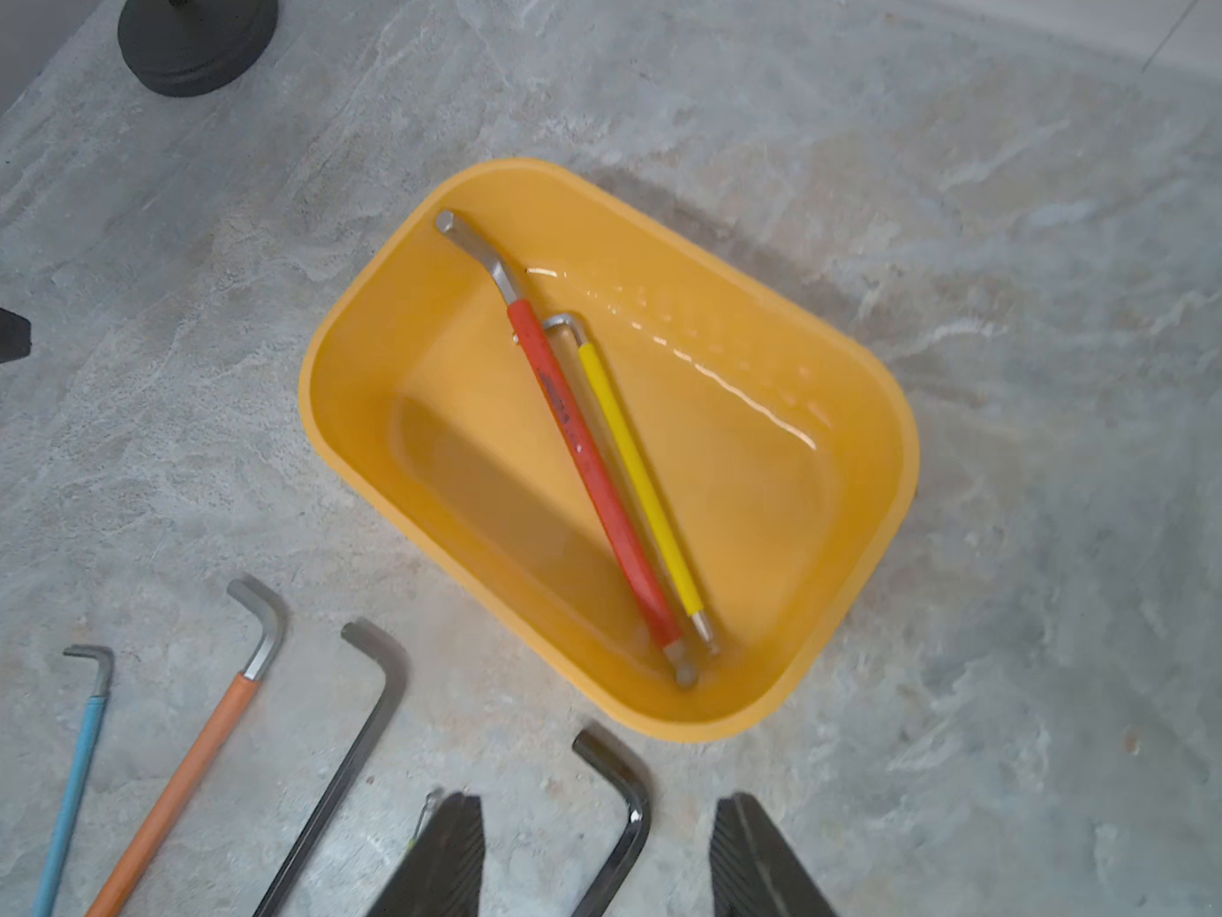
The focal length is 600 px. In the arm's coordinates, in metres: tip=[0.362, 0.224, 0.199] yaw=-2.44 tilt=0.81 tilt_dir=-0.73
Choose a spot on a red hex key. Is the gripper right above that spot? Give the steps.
Red hex key: at (589, 468)
Where the gripper would land: (660, 738)
Offset right in the image ≈ -0.032 m
Offset up in the image ≈ 0.116 m
Image right, in the arm's axes = (cos(yaw), sin(yaw)) = (cos(-2.44), sin(-2.44)) = (-0.764, -0.645)
Image up, in the arm's axes = (-sin(yaw), cos(yaw)) = (0.645, -0.764)
Move = offset right × image right + offset up × image up = -0.032 × (-0.764, -0.645) + 0.116 × (0.645, -0.764) = (0.099, -0.068) m
Goal = tip + move = (0.362, 0.224) + (0.099, -0.068) = (0.461, 0.156) m
Distance to move = √(0.099² + (-0.068)²) = 0.120 m
Lined up (within 0.02 m)? 0.120 ≥ 0.02, so no
